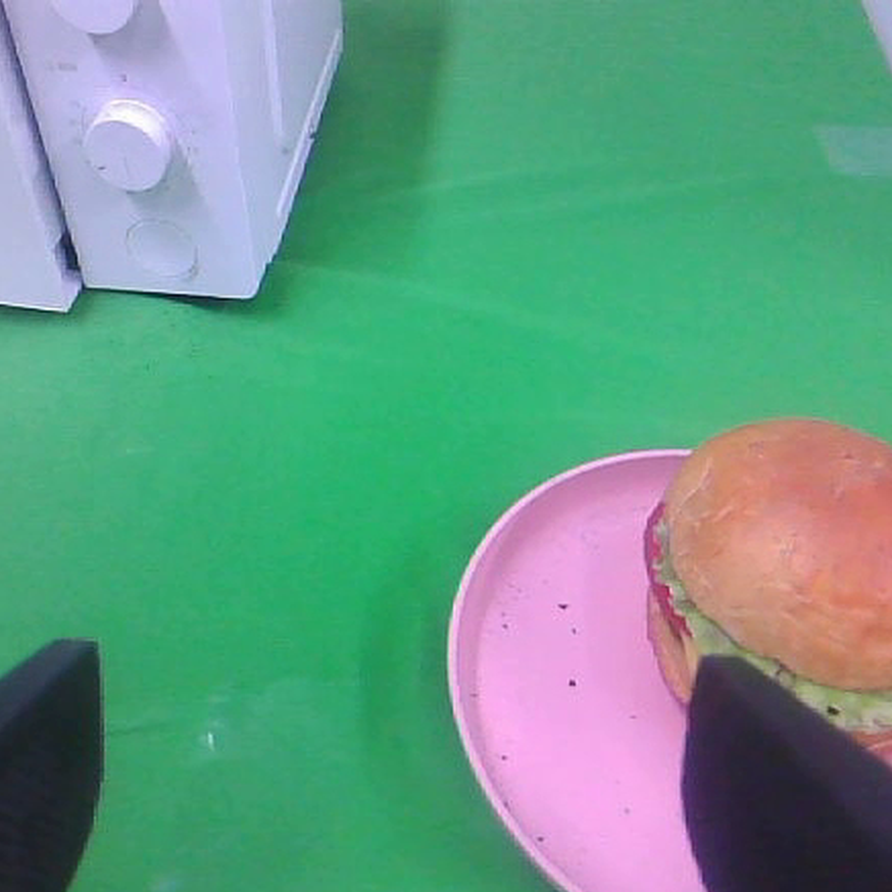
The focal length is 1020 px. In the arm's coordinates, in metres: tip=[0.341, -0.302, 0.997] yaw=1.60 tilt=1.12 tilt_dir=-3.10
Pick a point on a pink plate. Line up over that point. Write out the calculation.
Pink plate: at (548, 713)
Where the gripper would land: below the image
Gap right in the image ≈ 0.060 m
Gap up in the image ≈ 0.139 m
Image right, in the arm's axes = (cos(yaw), sin(yaw)) = (cos(1.60), sin(1.60)) = (-0.029, 1.000)
Image up, in the arm's axes = (-sin(yaw), cos(yaw)) = (-1.000, -0.029)
Move = gap right × image right + gap up × image up = 0.060 × (-0.029, 1.000) + 0.139 × (-1.000, -0.029) = (-0.141, 0.056) m
New position = tip + move = (0.341, -0.302) + (-0.141, 0.056) = (0.200, -0.246) m
Length of the move = √((-0.141)² + 0.056²) = 0.152 m
Lined up to begin with (within 0.02 m)? 0.152 ≥ 0.02, so no
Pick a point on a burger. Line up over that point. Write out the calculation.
Burger: at (817, 576)
Where the gripper would land: below the image
Gap right in the image ≈ 0.141 m
Gap up in the image ≈ 0.143 m
Image right, in the arm's axes = (cos(yaw), sin(yaw)) = (cos(1.60), sin(1.60)) = (-0.029, 1.000)
Image up, in the arm's axes = (-sin(yaw), cos(yaw)) = (-1.000, -0.029)
Move = gap right × image right + gap up × image up = 0.141 × (-0.029, 1.000) + 0.143 × (-1.000, -0.029) = (-0.147, 0.137) m
New position = tip + move = (0.341, -0.302) + (-0.147, 0.137) = (0.194, -0.165) m
Length of the move = √((-0.147)² + 0.137²) = 0.201 m
Lined up to begin with (within 0.02 m)? 0.201 ≥ 0.02, so no
